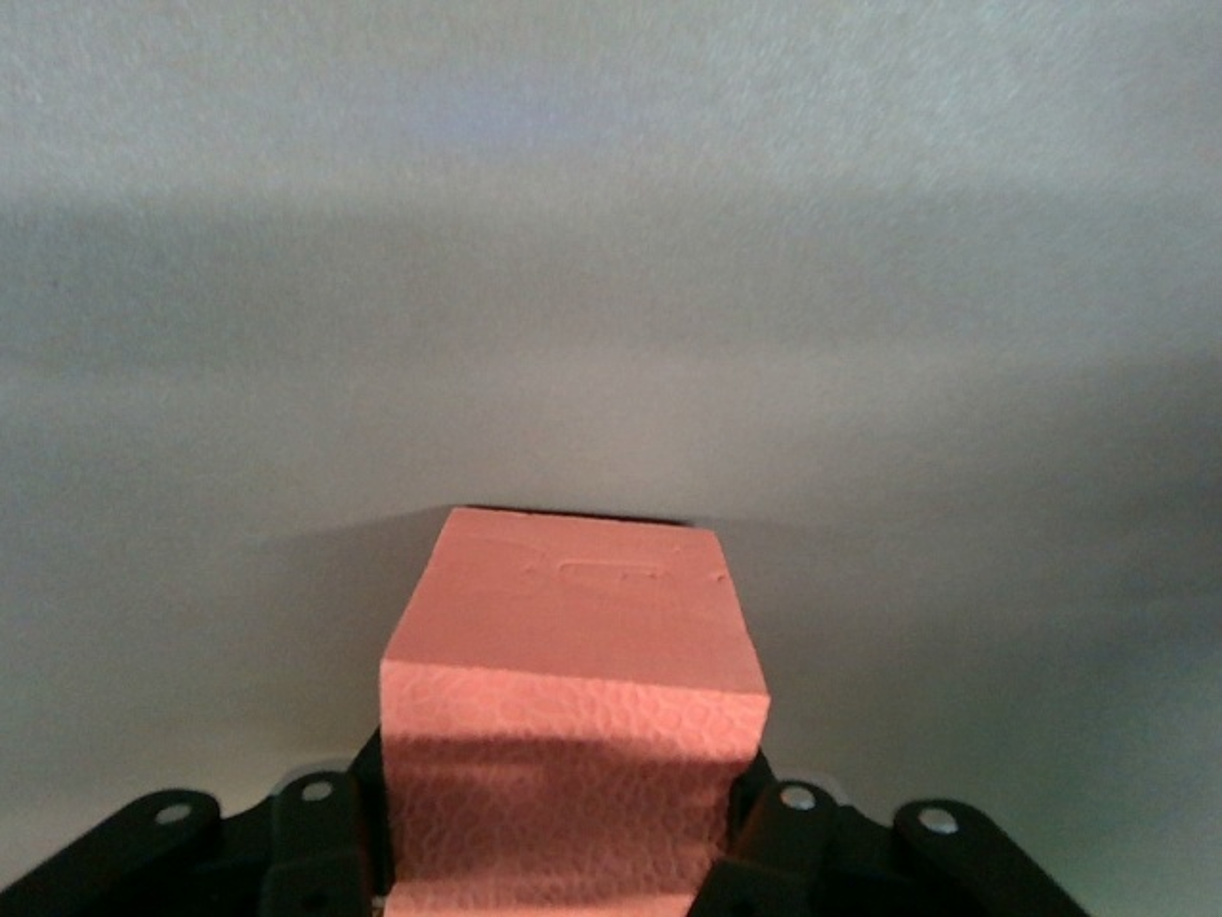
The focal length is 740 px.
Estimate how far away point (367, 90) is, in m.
0.134
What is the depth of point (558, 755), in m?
0.114
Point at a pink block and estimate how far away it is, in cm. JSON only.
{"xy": [575, 696], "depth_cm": 11.1}
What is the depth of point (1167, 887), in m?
0.239
